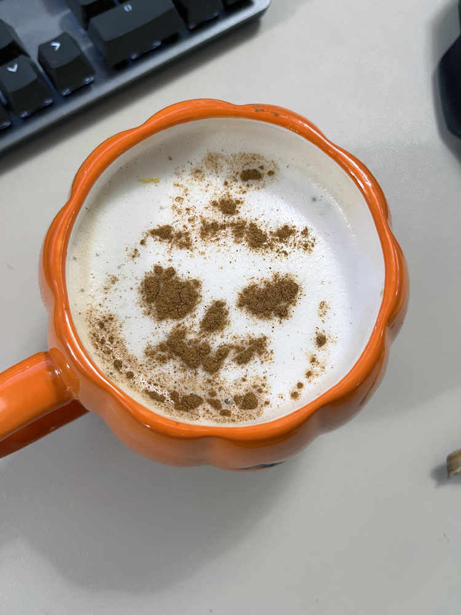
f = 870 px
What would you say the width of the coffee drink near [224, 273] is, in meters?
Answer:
roughly 0.092 m
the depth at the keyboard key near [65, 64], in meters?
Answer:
roughly 0.268 m
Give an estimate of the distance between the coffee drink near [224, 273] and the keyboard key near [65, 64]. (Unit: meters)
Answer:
roughly 0.082 m
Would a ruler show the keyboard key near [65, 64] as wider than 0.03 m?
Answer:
no
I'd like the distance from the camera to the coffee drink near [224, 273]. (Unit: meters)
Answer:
roughly 0.264 m
